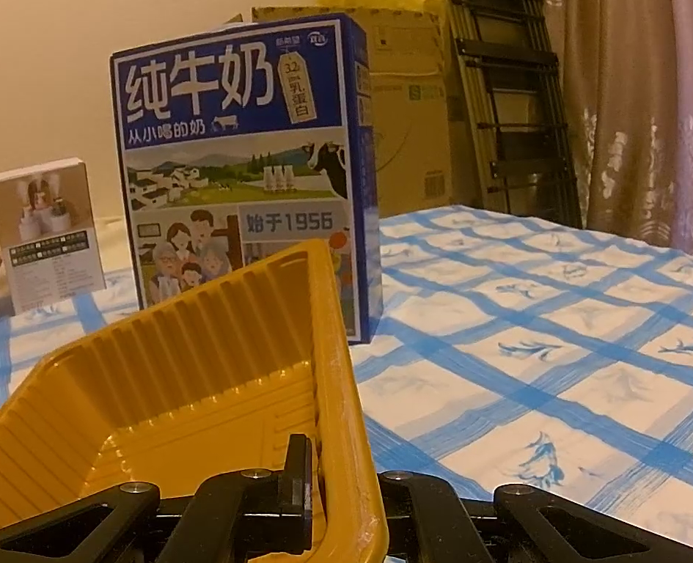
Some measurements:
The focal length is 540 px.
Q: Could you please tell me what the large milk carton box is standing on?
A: The checked tablecloth
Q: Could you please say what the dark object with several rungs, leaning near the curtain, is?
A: A folded stepladder
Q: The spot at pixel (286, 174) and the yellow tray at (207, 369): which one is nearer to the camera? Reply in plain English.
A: Between the spot at pixel (286, 174) and the yellow tray at (207, 369), the one more in the foreground is the yellow tray at (207, 369).
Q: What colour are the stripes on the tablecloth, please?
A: Light blue
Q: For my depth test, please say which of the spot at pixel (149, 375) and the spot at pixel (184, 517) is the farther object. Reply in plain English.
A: Between the spot at pixel (149, 375) and the spot at pixel (184, 517), the one lying at greater depth is the spot at pixel (149, 375).
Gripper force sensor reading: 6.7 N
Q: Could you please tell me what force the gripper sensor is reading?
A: The gripper force sensor is reading 6.7 N.
